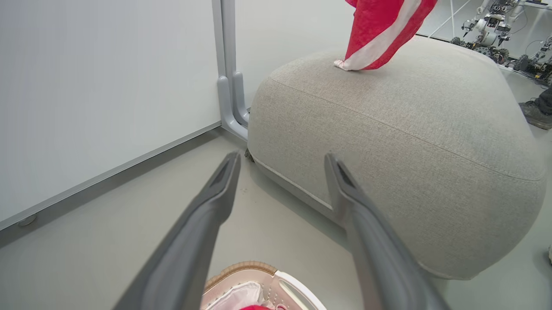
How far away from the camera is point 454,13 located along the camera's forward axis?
239.6 cm

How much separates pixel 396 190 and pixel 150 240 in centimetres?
55.7

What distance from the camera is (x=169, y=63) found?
21.71 inches

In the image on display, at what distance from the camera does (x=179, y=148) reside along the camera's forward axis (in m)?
0.762

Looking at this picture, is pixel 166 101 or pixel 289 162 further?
pixel 166 101

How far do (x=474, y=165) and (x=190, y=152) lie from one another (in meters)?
0.761

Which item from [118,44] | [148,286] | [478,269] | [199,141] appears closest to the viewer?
[148,286]

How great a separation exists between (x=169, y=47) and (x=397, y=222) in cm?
66.6

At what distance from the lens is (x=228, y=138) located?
842 mm

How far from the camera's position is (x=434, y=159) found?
0.317m

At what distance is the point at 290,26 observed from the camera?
82.4 centimetres

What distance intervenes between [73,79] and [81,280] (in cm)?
43.0

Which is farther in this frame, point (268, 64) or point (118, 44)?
point (268, 64)

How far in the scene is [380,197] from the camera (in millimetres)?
380

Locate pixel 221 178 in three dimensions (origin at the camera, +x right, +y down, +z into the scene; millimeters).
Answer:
(-25, 7, 93)

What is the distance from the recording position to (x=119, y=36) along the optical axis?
0.441 meters

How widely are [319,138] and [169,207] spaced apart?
0.454 meters

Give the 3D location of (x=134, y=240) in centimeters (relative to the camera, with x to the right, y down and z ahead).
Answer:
(-35.0, 19.2, 49.7)

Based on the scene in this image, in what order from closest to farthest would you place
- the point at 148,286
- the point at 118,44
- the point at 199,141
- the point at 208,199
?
the point at 148,286 < the point at 208,199 < the point at 118,44 < the point at 199,141

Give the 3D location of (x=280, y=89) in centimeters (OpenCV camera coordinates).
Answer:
(0.9, -16.1, 45.8)

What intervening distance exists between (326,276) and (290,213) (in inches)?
7.36

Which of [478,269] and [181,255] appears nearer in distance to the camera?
[181,255]

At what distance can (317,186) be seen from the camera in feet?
1.538
